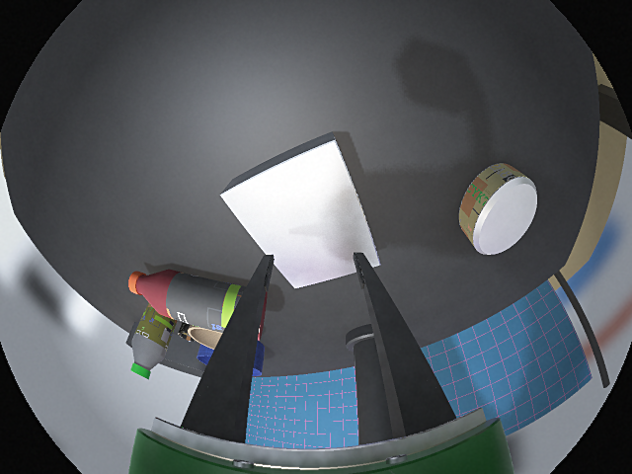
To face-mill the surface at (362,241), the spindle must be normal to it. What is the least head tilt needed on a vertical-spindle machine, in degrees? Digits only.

0

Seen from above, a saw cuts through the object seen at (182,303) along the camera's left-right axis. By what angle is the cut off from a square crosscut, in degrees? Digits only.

79

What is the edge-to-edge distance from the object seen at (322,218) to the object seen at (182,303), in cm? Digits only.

4.0

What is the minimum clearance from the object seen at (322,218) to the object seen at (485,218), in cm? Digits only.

8.6

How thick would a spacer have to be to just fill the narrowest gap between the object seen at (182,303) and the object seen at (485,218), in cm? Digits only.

20.7

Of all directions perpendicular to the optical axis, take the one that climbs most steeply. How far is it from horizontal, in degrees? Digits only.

40

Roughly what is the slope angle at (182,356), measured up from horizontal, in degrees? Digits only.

90

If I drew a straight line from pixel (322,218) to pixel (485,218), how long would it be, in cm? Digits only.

12.8

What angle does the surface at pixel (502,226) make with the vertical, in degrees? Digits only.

90

